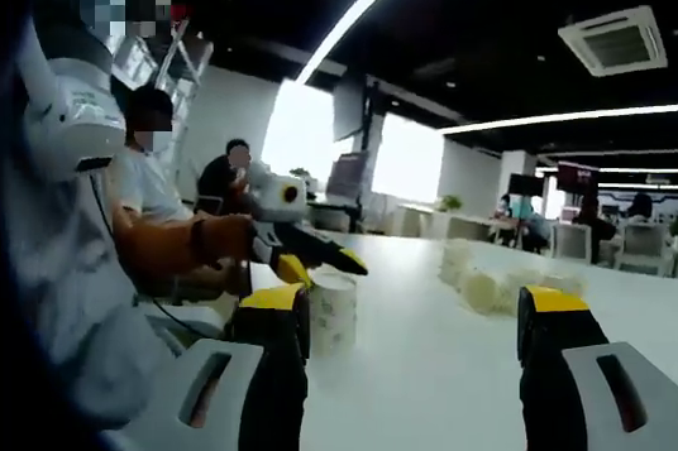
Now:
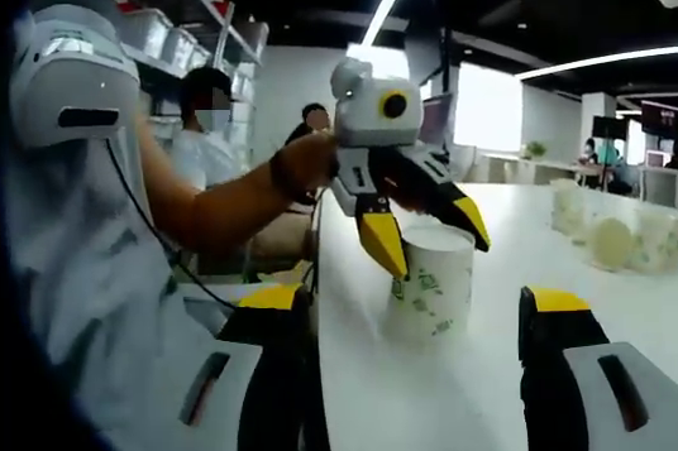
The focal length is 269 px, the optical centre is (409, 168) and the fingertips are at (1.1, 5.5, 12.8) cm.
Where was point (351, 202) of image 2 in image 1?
[267, 251]
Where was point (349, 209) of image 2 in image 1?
[267, 255]
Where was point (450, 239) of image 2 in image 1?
[340, 281]
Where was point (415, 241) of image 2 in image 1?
[316, 281]
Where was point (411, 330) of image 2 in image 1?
[318, 339]
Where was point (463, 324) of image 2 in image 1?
[352, 338]
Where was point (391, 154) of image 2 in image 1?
[288, 227]
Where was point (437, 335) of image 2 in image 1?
[333, 345]
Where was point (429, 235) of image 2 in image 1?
[325, 278]
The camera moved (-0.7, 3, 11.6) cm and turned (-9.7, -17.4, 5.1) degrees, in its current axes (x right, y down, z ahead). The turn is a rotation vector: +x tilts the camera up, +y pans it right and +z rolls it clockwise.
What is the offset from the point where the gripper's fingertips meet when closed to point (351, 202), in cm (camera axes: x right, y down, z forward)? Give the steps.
In image 1: (267, 251)
Lens distortion: too large to triangulate
Estimated depth: about 19.1 cm
Right of the camera = (x - centre x) * depth / focal length = (351 - 409) * 19.1 / 269 = -4.1 cm
Down from the camera = (y - centre y) * depth / focal length = (202 - 168) * 19.1 / 269 = 2.4 cm
From the fingertips = (right, down, depth) - fingertips = (-4.1, 2.4, 19.1) - (1.1, 5.5, 12.8) = (-5.2, -3.1, 6.3) cm
Between the fingers? no
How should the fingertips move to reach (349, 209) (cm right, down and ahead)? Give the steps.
In image 1: (267, 255)
Lens distortion: too large to triangulate
Estimated depth: about 19.1 cm
Right of the camera = (x - centre x) * depth / focal length = (349 - 409) * 19.1 / 269 = -4.3 cm
Down from the camera = (y - centre y) * depth / focal length = (209 - 168) * 19.1 / 269 = 2.9 cm
From the fingertips = (right, down, depth) - fingertips = (-4.3, 2.9, 19.1) - (1.1, 5.5, 12.8) = (-5.4, -2.6, 6.3) cm
Between the fingers? no
